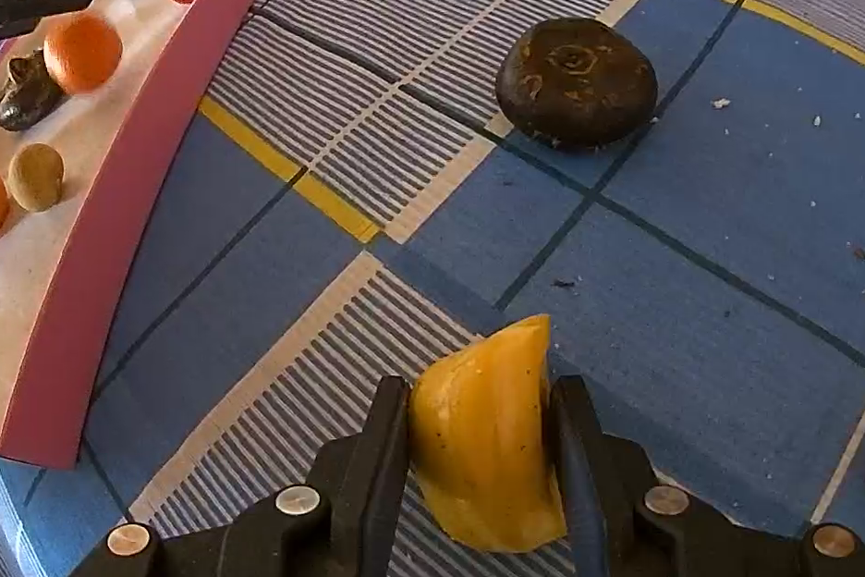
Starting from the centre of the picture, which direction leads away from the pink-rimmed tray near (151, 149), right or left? right
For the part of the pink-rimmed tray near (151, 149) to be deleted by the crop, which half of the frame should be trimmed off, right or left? left
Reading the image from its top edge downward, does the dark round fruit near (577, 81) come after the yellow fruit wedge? no
